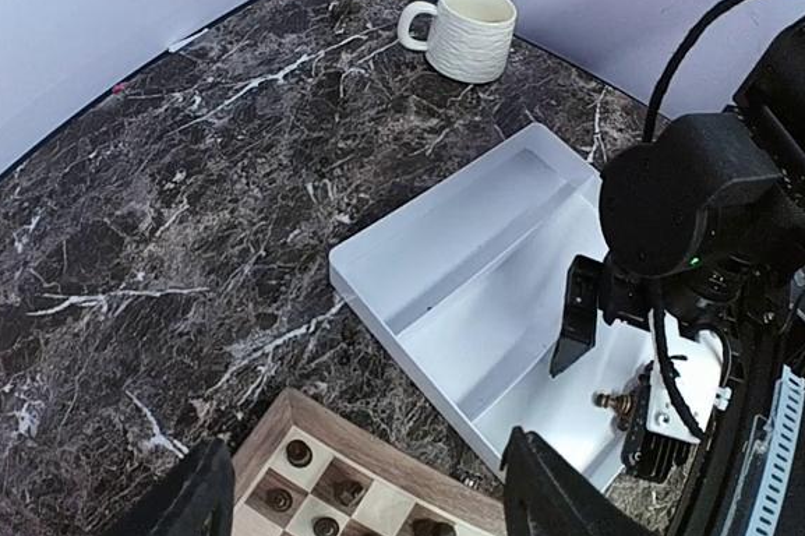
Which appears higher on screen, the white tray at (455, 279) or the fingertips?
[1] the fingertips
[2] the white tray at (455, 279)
[2] the white tray at (455, 279)
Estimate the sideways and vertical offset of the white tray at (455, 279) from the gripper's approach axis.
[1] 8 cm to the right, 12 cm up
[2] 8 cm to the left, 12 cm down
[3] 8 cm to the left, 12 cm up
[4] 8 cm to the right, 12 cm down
[4] 8 cm to the right, 12 cm down
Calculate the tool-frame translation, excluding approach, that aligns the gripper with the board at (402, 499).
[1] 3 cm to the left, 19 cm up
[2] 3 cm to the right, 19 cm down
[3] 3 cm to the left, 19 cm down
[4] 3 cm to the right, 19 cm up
[2] 3 cm to the right, 19 cm down
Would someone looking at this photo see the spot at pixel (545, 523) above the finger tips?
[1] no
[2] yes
[1] no
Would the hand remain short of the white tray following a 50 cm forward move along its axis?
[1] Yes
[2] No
[2] No
